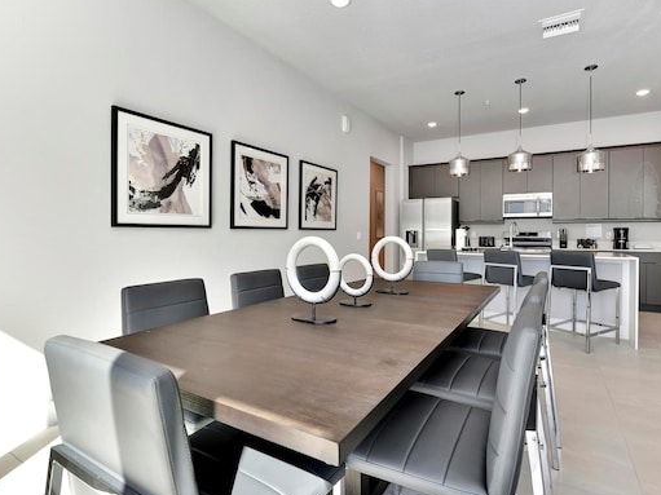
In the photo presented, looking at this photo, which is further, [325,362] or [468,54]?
[468,54]

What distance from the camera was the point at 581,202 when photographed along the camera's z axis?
5726 millimetres

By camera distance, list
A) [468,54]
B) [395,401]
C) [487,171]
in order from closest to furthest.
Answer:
1. [395,401]
2. [468,54]
3. [487,171]

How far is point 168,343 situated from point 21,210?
4.71 feet

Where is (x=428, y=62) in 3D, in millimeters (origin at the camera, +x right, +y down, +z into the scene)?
(985, -1854, 3796)

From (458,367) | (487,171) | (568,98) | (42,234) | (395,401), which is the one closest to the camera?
(395,401)

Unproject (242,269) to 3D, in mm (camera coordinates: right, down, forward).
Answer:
(-789, 195, 3468)

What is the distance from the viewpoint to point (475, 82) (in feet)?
14.0

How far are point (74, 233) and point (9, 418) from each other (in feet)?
3.33

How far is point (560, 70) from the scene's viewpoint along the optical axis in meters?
3.97

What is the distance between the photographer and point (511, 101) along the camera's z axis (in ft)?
16.1

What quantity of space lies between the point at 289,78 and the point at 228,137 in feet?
3.73

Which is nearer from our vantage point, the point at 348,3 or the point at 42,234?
the point at 42,234

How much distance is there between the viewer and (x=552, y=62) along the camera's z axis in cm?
379

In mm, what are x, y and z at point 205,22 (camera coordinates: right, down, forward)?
(-983, -1768, 2996)

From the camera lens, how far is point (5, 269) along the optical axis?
200cm

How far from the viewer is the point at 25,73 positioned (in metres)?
2.05

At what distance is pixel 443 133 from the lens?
6578 mm

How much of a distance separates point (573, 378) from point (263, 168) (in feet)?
10.2

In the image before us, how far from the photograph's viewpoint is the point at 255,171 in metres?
3.52

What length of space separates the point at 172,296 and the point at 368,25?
265 centimetres

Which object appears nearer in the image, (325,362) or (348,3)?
(325,362)

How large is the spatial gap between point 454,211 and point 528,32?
11.2 feet
